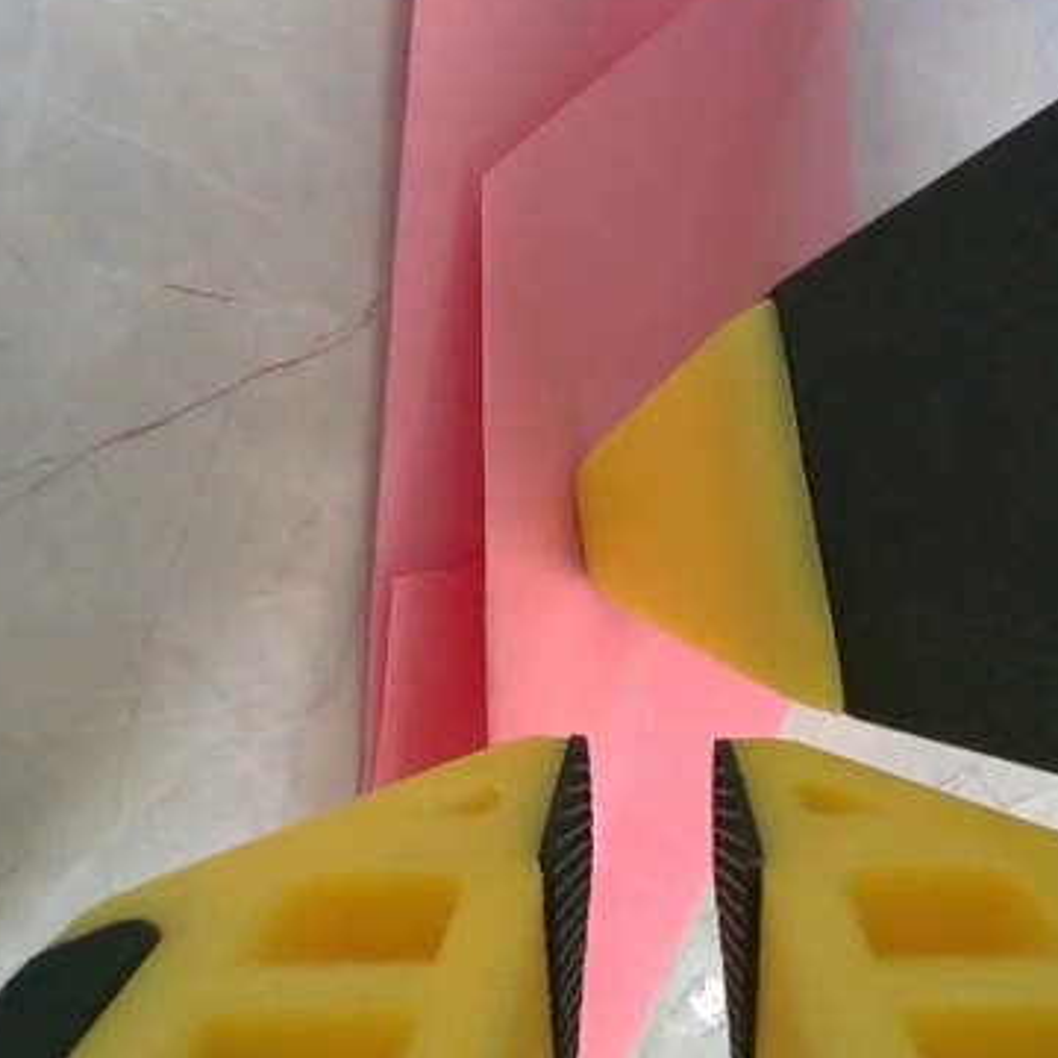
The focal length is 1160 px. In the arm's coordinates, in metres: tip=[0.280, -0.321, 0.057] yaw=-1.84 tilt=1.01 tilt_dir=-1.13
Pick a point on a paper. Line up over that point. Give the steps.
Paper: at (601, 239)
Spot straight below the gripper: (361, 739)
Error right in the image ≈ 0.033 m
Error up in the image ≈ 0.058 m
Image right, in the arm's axes = (cos(yaw), sin(yaw)) = (cos(-1.84), sin(-1.84)) = (-0.266, -0.964)
Image up, in the arm's axes = (-sin(yaw), cos(yaw)) = (0.964, -0.266)
Move = error right × image right + error up × image up = 0.033 × (-0.266, -0.964) + 0.058 × (0.964, -0.266) = (0.047, -0.047) m
Goal = tip + move = (0.280, -0.321) + (0.047, -0.047) = (0.327, -0.368) m
Distance to move = √(0.047² + (-0.047)²) = 0.066 m
Lined up before moving (within 0.02 m)? 0.066 ≥ 0.02, so no
